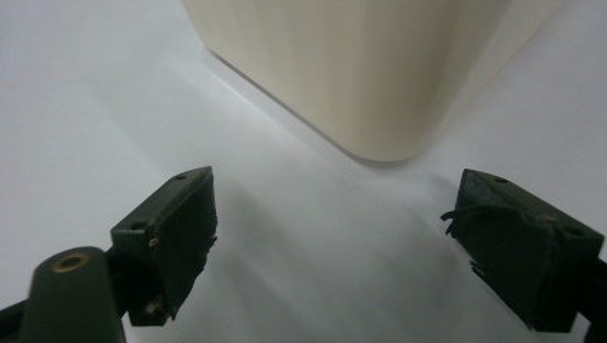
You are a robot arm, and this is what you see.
Pixel (x=517, y=90) has a depth from the camera of 149 mm.
As far as I can tell, pixel (x=23, y=272) is 113 mm from the camera.
A straight line from pixel (x=315, y=276) to pixel (x=381, y=315) would be 25 mm long.
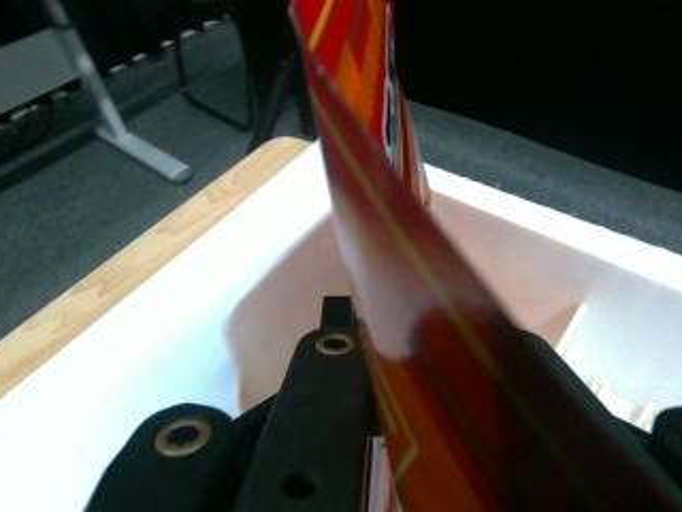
Pixel (x=510, y=150) has a depth from the camera of 1313 mm.
As far as I can tell, pixel (x=561, y=90) is 1103 mm from the camera.
A straight line from pixel (x=218, y=124) to pixel (x=82, y=112) would be 588 mm long.
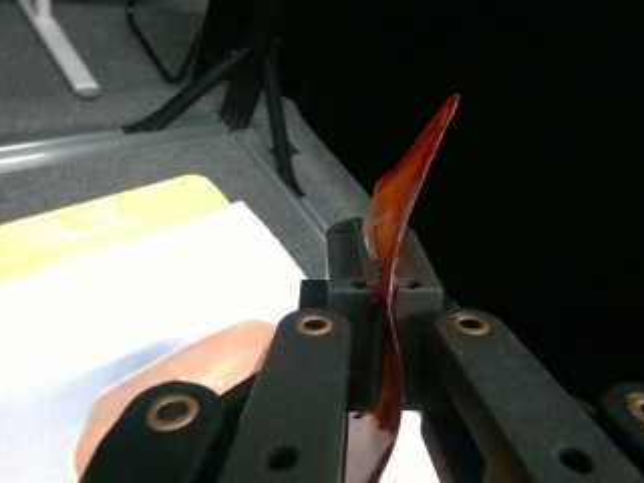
Pixel (x=272, y=377) has a depth from the camera of 61 mm.
As far as I can tell, pixel (x=170, y=33) is 1716 mm from the camera.
A straight line from pixel (x=31, y=180) to pixel (x=85, y=220) would be 846 mm long.
